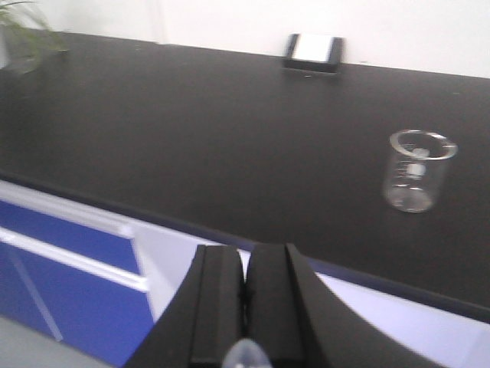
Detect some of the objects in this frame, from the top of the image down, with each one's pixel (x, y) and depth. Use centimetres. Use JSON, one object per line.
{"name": "green plant", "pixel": [26, 36], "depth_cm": 109.3}
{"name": "black and white device", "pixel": [310, 52], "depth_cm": 101.3}
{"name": "clear glass cup", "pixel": [418, 163], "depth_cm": 48.2}
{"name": "blue and white cabinet", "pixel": [96, 281], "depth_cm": 80.5}

